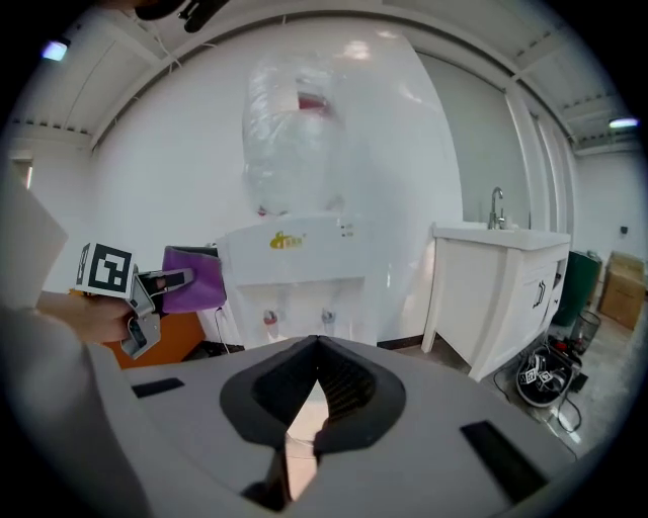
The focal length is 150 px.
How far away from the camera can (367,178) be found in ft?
2.162

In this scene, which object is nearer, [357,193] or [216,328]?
[357,193]

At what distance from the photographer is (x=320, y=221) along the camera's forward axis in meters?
0.232

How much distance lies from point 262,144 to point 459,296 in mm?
927

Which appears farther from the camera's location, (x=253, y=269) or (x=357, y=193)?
(x=357, y=193)

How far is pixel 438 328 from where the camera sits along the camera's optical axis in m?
0.699

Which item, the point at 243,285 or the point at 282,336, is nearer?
the point at 243,285

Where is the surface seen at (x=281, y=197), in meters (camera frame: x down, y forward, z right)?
(-0.134, 0.309, -0.087)

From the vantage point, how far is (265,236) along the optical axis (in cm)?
23.9

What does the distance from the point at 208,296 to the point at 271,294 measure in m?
0.133

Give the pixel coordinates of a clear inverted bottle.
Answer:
[296, 132]

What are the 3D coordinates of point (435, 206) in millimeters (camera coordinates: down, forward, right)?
(-285, 683, 606)

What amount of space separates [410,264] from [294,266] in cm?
70.7

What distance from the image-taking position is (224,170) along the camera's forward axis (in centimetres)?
68.0

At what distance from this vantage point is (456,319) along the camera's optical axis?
0.576 metres

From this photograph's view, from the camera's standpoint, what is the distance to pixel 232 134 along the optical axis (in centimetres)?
63.3

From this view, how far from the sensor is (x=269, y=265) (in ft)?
0.815

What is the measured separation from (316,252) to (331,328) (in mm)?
166
